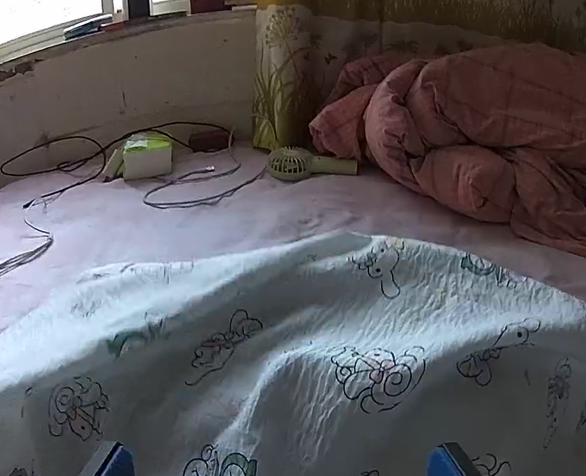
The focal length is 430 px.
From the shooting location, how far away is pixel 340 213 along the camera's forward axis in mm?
621

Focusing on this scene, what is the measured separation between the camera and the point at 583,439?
22.6 centimetres

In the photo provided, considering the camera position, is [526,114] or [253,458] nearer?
[253,458]

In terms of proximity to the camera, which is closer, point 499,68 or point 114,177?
point 499,68

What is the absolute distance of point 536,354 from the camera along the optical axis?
21.5cm

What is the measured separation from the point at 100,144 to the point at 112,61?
0.718 ft

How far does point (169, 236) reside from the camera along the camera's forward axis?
56.4 cm

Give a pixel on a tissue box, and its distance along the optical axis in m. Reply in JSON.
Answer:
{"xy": [144, 154], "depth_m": 0.788}

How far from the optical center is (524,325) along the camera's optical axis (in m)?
0.212

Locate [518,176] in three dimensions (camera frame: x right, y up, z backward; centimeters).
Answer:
(34.6, 11.1, -59.8)

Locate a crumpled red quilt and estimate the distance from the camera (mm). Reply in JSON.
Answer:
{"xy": [558, 154], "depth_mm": 599}

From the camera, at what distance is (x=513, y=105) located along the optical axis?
63.8 cm

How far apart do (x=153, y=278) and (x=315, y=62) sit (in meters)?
0.721

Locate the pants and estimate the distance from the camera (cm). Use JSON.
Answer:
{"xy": [322, 418], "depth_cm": 20.3}

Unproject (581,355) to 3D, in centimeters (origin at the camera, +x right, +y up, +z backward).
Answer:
(18.3, -6.3, -21.8)

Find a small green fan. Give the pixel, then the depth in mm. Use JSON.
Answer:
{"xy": [301, 165], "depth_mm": 782}

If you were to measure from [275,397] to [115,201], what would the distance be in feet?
1.973

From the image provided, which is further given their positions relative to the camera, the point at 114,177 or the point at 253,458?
the point at 114,177

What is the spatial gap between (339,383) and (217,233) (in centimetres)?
38.9

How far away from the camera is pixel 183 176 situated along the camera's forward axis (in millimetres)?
803

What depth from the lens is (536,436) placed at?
21.3 cm
